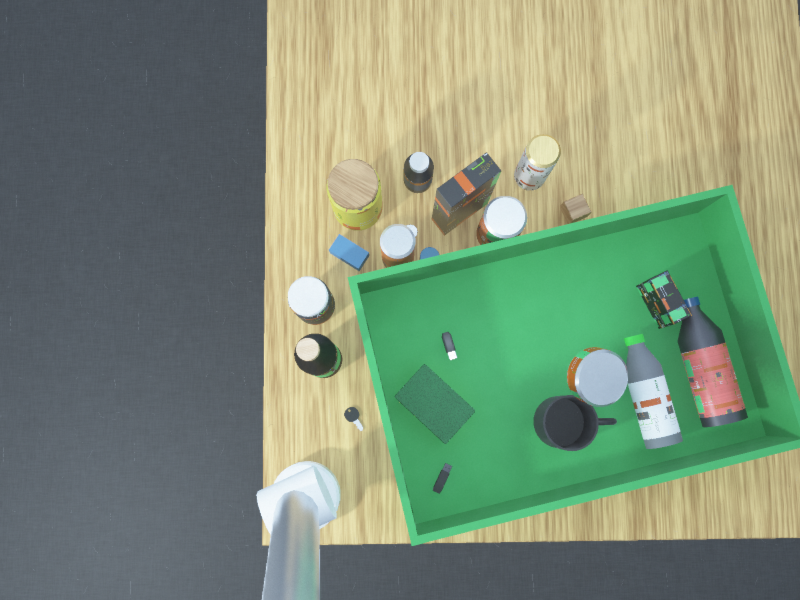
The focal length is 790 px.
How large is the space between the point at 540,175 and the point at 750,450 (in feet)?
1.684

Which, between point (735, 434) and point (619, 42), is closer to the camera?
point (735, 434)

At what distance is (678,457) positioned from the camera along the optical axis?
1.255m

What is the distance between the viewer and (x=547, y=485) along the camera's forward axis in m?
1.250

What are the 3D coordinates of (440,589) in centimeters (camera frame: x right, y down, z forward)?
(10.5, 75.1, 204.4)

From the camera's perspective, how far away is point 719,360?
120.8 centimetres

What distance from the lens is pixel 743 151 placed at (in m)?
1.327

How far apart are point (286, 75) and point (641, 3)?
0.625 m

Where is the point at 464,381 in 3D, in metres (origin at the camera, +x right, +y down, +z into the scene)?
(0.104, 0.132, 1.272)

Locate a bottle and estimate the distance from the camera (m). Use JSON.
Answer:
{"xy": [650, 396], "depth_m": 1.213}

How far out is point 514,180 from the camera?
132.1cm

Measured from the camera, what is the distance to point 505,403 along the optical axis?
126.7cm

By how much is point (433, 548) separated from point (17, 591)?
108.5 cm

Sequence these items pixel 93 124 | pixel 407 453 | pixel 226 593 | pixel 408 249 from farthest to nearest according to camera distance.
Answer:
1. pixel 93 124
2. pixel 226 593
3. pixel 407 453
4. pixel 408 249

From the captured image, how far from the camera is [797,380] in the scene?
1275 mm

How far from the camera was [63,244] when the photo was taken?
2169 mm

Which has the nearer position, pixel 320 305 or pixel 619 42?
pixel 320 305

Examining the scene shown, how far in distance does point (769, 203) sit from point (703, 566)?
3.746 ft
